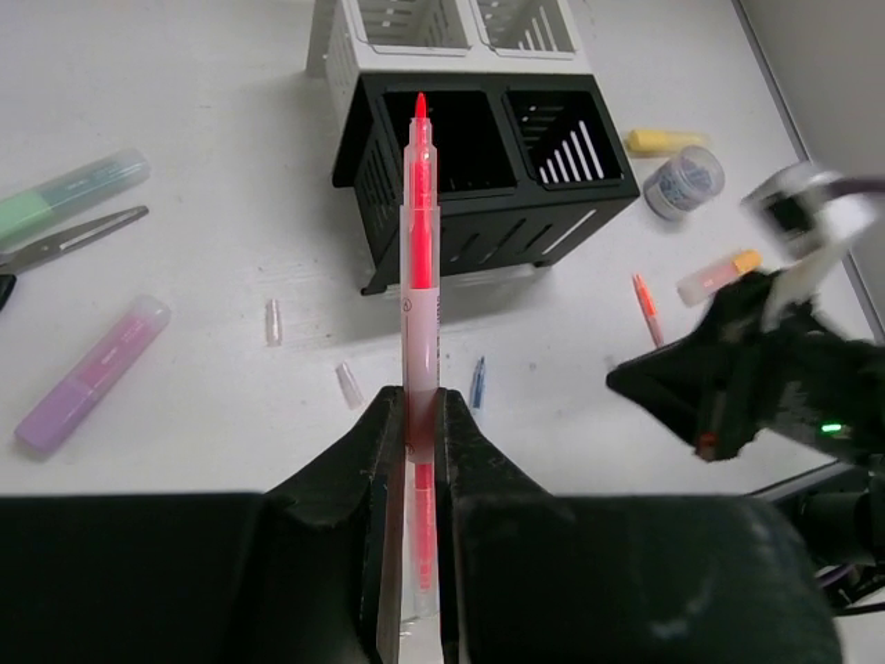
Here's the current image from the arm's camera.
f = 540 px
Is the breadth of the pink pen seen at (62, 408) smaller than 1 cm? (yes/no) no
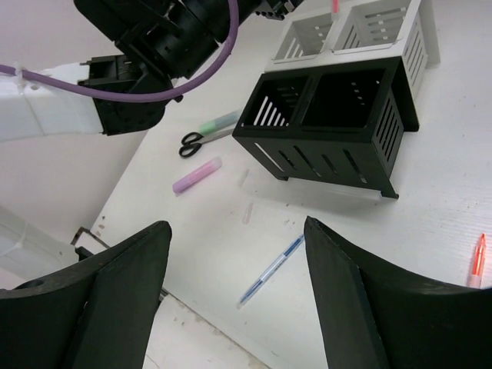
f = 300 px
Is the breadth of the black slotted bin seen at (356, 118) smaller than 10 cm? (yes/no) no
